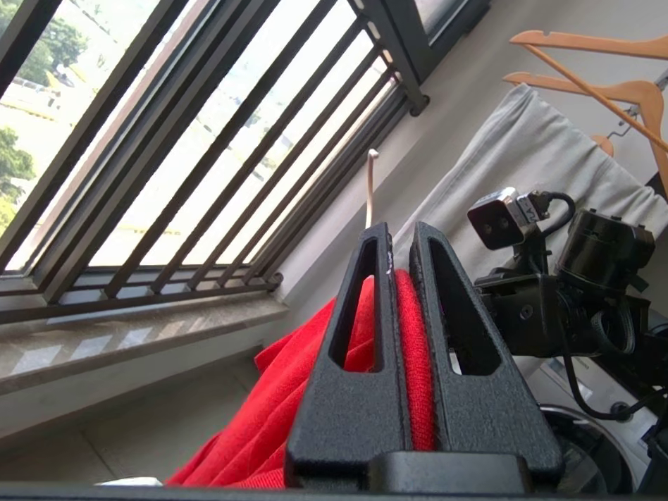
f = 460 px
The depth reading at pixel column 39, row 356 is 0.773m.
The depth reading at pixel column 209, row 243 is 1.142m.
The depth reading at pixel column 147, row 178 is 0.774m.
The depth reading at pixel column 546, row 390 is 1.373m.
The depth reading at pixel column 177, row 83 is 0.740m.
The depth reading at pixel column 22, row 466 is 0.898m.
